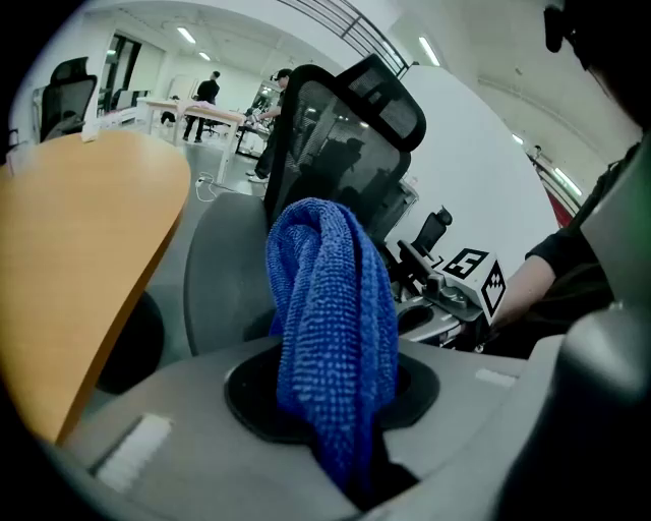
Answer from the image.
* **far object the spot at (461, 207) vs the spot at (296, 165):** The spot at (461, 207).
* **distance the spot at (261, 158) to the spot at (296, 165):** 1.94 m.
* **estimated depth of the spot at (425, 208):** 1.97 m.
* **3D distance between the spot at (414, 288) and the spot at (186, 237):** 2.69 m.
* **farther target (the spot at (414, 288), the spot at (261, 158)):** The spot at (414, 288).
